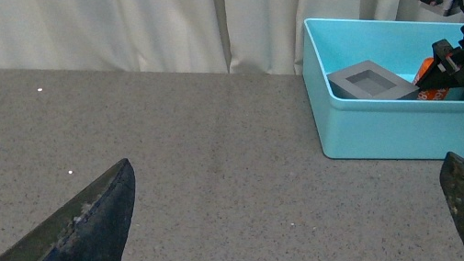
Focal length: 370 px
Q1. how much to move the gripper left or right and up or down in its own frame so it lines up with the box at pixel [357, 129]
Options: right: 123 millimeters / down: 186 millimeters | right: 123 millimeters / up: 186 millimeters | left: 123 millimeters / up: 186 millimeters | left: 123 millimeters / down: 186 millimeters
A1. right: 123 millimeters / down: 186 millimeters

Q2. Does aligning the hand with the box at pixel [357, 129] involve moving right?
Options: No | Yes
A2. Yes

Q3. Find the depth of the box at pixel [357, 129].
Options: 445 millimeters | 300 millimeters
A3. 445 millimeters

